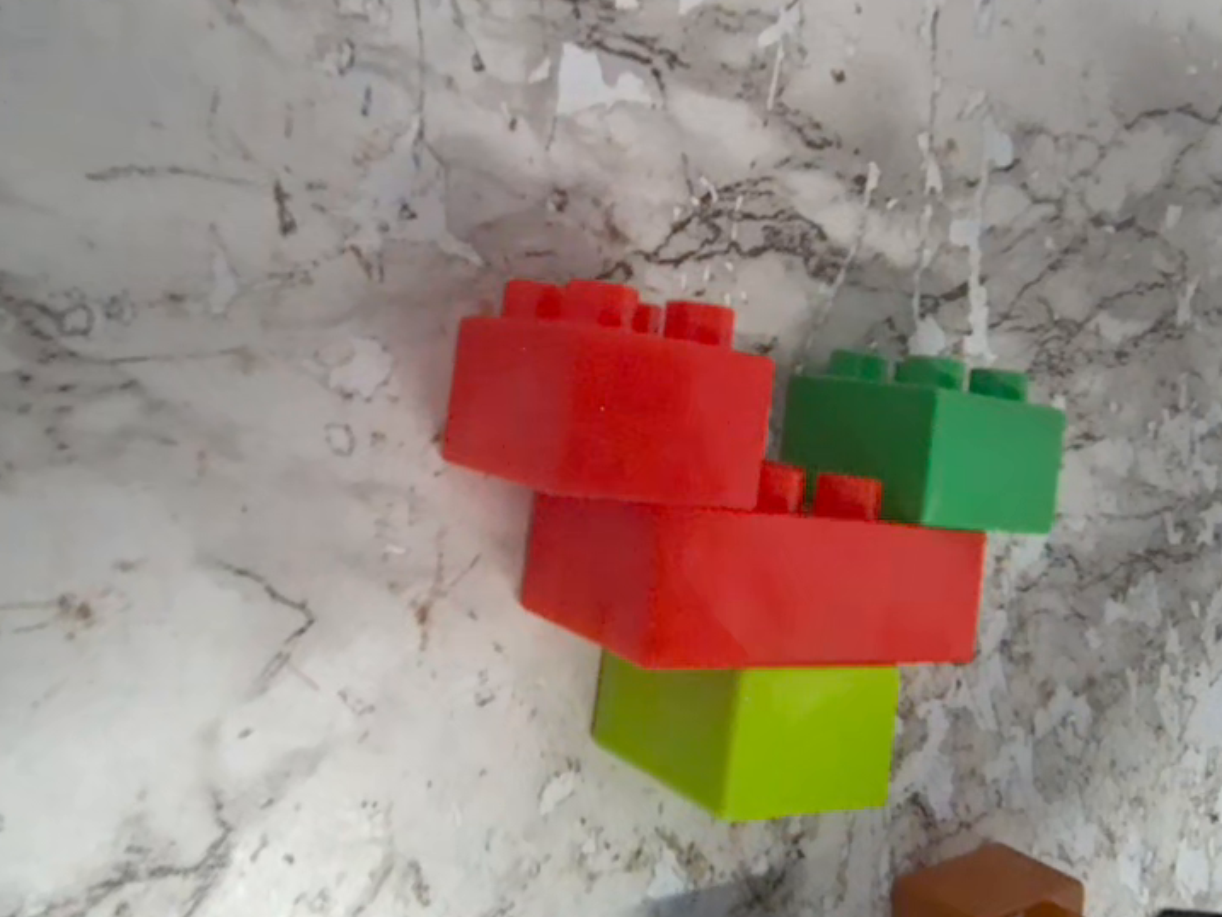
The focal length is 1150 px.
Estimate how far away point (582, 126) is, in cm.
17.0
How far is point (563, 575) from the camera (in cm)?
15.5
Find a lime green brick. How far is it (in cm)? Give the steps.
Location: (762, 745)
Edge pixels: (593, 732), (892, 748)
Apparent size = sqrt((892 - 593)^2 + (748 - 732)^2) = 299 px
Real size ≈ 4.3 cm
Distance from the camera = focal length * real size / apparent size = 1150 * 4.3 / 299 = 16.5 cm
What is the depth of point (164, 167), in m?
0.138
